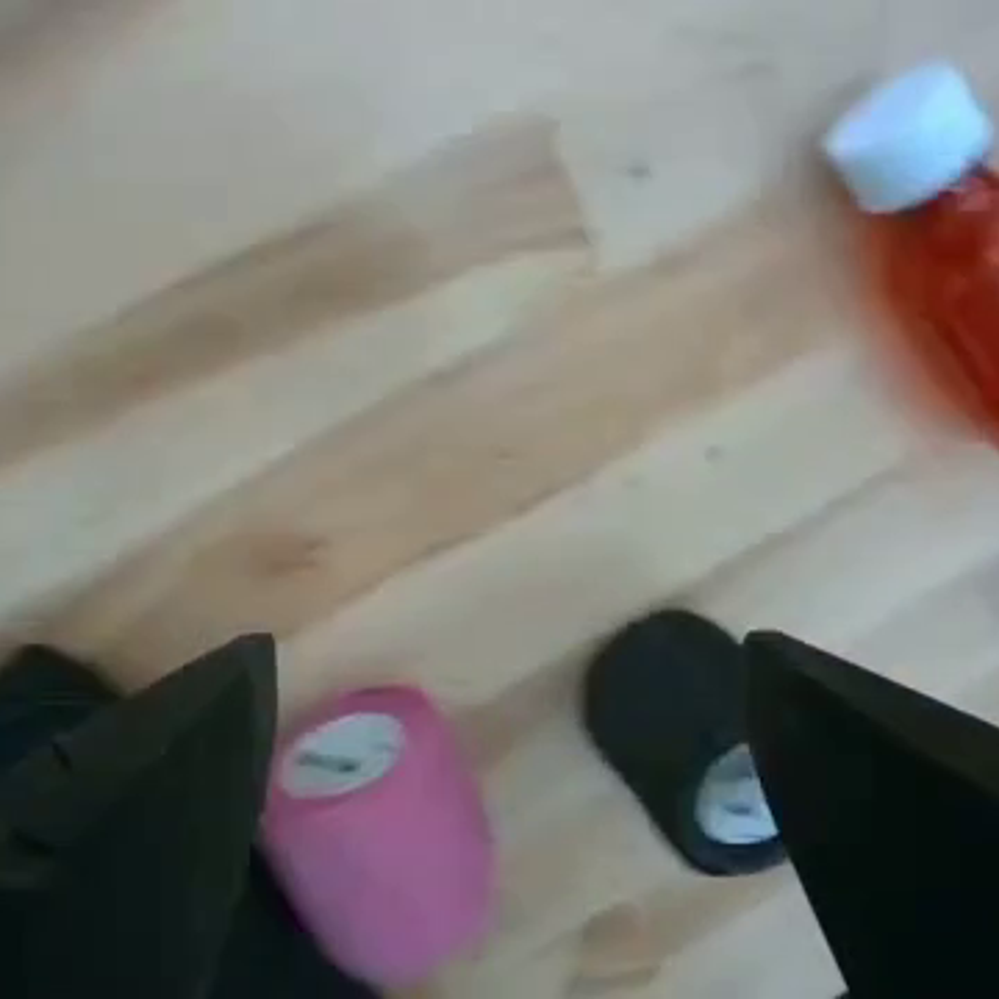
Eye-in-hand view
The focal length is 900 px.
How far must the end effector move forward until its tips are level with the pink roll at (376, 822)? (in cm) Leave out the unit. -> 6.6
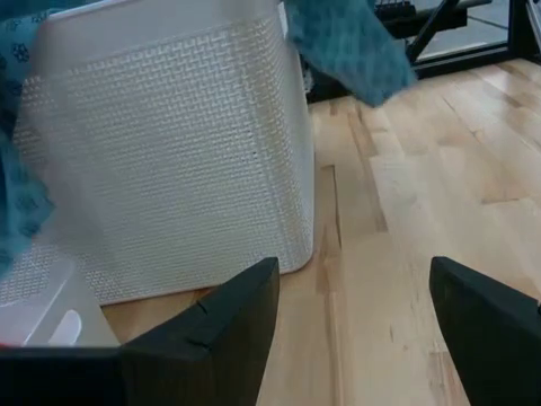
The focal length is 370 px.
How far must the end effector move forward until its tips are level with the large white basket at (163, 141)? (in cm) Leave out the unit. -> 15.4
